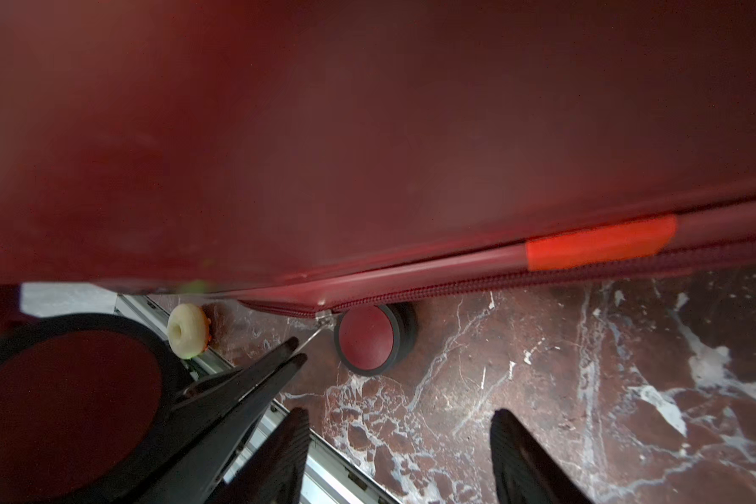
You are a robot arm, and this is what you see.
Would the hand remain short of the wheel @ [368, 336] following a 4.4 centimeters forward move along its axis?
yep

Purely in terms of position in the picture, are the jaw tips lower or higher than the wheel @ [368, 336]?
The jaw tips are lower in the picture.

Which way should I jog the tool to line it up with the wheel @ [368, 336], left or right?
That's left.

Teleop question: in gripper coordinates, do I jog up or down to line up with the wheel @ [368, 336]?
It's down in the gripper's frame.

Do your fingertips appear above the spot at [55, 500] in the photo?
Yep.

